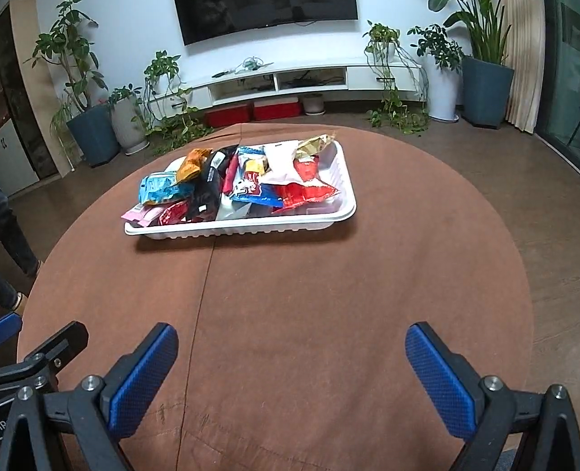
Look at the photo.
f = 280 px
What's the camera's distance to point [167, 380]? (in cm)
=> about 18 centimeters
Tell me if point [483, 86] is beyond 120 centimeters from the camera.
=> yes
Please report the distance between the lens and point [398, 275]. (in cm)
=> about 24 centimeters
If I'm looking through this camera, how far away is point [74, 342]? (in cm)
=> about 12 centimeters
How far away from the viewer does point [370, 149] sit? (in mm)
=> about 457 millimeters
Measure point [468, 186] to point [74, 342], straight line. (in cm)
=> about 47 centimeters
